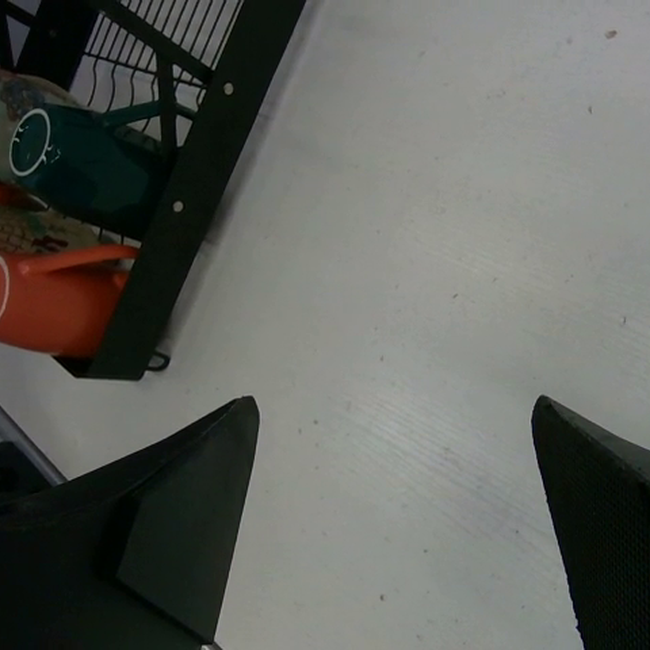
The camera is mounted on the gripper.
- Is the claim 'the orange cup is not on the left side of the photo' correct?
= no
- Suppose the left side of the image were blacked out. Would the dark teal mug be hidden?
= yes
